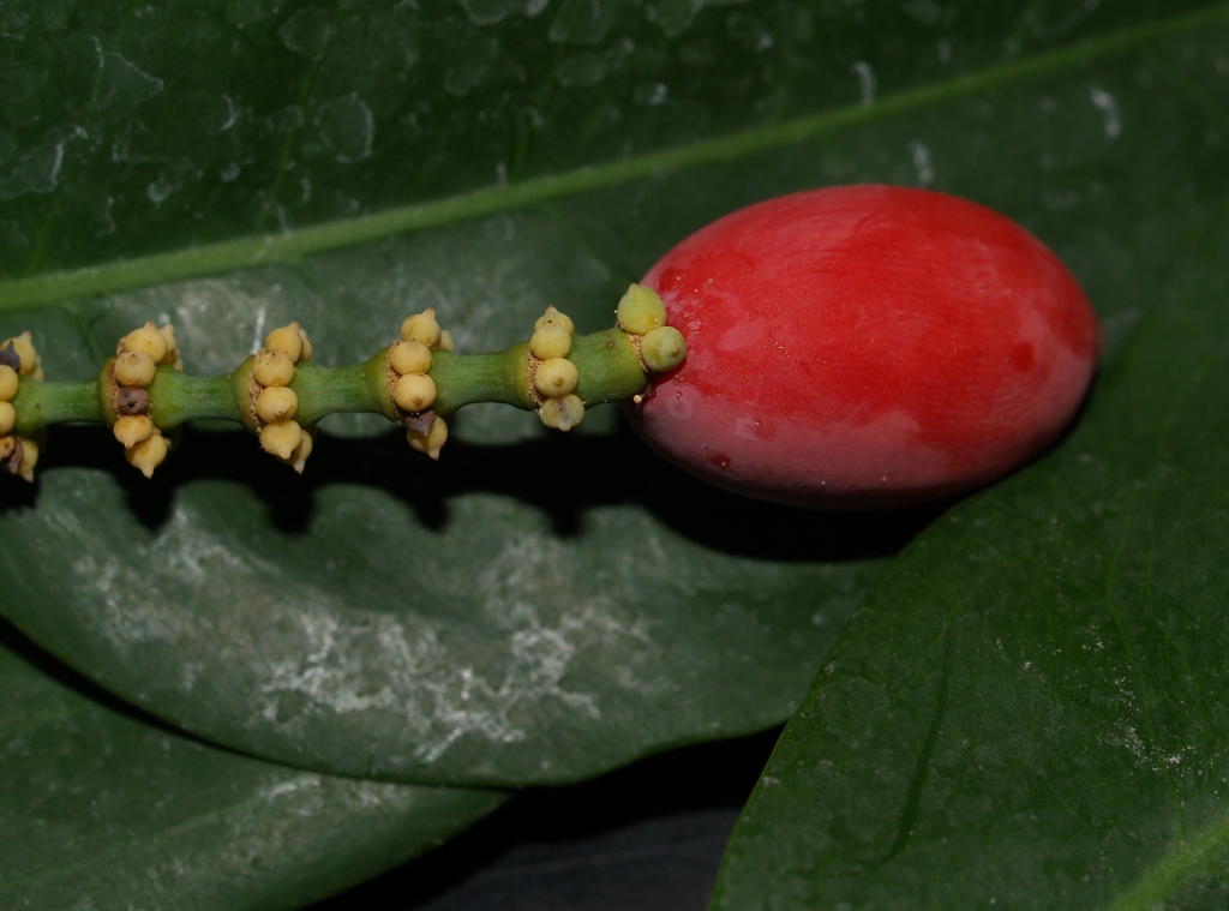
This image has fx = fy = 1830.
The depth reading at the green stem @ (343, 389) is 9.4 cm.
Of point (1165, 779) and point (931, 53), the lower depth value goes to point (1165, 779).
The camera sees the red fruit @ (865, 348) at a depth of 9.3 cm.
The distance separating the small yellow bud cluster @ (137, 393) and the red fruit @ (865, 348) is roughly 3.7 cm.
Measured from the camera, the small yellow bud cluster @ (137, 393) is 9.4 cm away.
